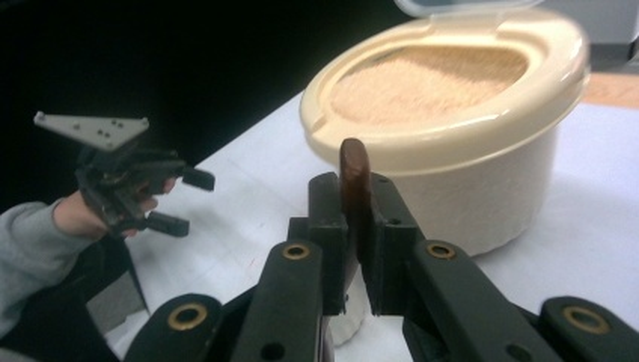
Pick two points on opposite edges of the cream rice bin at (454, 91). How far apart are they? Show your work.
Physical span ≈ 18.8 cm
Edges: (376, 35), (550, 167)
Span in the image = √((550 − 376)² + (167 − 35)²) = 218 px
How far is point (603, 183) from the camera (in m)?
0.286
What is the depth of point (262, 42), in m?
1.260
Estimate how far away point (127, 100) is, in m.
1.021
